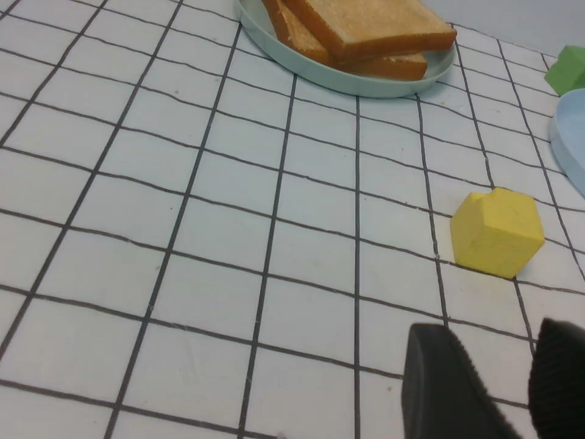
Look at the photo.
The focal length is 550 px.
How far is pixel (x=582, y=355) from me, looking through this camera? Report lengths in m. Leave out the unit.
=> 0.102
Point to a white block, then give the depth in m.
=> can't see any white block
